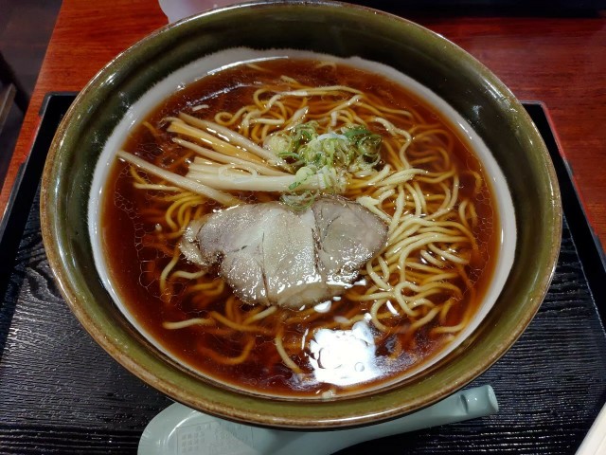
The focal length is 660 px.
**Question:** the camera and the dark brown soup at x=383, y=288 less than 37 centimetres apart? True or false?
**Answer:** True

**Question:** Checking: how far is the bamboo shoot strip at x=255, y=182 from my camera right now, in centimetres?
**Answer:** Roughly 27.8 centimetres

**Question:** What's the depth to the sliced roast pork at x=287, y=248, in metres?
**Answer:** Roughly 0.261 metres

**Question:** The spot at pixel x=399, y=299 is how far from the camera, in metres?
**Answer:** Roughly 0.258 metres

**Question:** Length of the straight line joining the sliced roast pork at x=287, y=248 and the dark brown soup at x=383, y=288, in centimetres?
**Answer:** Roughly 4.1 centimetres

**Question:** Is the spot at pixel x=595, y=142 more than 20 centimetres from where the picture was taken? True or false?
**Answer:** True

